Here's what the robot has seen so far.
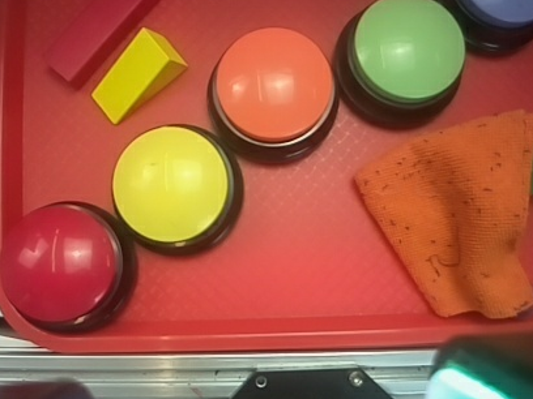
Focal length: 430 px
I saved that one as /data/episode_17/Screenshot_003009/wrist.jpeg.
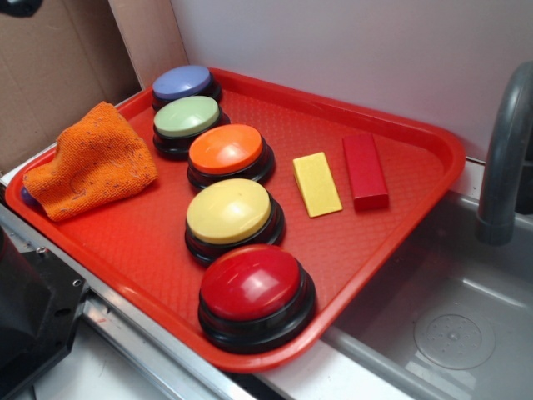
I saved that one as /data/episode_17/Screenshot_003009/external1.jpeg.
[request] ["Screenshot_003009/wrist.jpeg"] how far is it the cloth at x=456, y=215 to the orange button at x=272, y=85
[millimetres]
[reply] I'd say 138 mm.
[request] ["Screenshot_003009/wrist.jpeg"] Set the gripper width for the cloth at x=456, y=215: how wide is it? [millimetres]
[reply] About 94 mm across.
